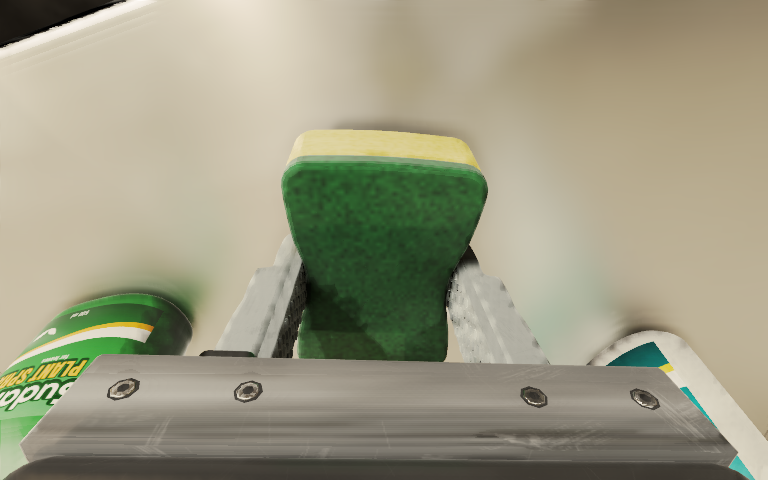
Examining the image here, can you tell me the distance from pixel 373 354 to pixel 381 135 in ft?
0.29

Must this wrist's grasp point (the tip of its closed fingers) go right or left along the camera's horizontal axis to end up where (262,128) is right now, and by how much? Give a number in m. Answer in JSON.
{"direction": "left", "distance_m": 0.048}

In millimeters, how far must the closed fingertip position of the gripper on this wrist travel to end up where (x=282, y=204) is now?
56

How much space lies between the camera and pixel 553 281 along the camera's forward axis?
0.22 m

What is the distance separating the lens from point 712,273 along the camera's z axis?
219mm

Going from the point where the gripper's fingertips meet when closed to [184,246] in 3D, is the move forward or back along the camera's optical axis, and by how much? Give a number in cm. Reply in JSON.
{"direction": "forward", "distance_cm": 3.6}

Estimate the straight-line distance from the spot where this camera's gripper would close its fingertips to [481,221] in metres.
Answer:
0.06

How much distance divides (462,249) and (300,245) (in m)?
0.06

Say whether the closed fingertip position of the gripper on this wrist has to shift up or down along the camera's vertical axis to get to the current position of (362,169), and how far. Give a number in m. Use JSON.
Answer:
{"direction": "up", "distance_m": 0.028}

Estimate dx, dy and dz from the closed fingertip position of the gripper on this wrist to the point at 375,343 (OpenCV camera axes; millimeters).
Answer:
(-1, 35, -3)

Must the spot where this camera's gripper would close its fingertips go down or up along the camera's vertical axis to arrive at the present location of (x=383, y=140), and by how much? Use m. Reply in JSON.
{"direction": "up", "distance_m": 0.041}

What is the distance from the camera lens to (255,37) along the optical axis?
0.14 m

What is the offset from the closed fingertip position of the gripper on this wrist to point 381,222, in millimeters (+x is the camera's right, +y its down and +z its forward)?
(2, -13, -37)

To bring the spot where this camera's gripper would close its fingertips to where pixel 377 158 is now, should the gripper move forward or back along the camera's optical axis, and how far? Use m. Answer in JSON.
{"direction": "back", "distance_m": 0.045}

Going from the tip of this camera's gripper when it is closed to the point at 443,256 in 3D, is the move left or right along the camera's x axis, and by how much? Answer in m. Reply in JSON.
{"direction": "right", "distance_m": 0.023}

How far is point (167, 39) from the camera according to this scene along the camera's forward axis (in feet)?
0.47

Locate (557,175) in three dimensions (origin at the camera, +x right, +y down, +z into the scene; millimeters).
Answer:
(80, -30, 181)

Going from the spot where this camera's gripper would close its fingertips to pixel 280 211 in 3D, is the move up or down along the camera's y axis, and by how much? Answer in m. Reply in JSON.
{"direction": "up", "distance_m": 0.021}

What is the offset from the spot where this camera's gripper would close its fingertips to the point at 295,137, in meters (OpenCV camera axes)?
(-0.035, -0.051, 0.003)

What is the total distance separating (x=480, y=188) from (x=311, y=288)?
68mm
